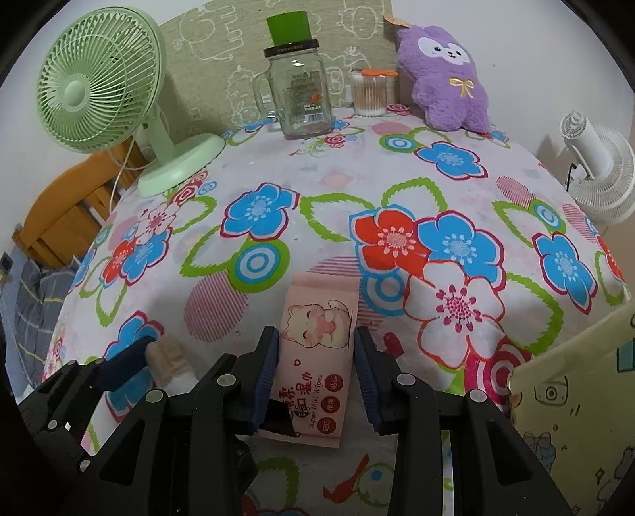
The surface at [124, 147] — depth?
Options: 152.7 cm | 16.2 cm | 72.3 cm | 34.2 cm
34.2 cm

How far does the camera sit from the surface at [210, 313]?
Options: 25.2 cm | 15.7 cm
15.7 cm

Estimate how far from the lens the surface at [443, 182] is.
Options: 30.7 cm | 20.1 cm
20.1 cm

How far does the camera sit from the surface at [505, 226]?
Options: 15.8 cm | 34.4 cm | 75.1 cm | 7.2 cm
15.8 cm

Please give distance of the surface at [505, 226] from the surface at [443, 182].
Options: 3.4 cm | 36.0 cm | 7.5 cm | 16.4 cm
7.5 cm

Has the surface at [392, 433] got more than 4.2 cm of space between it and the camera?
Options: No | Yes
Yes

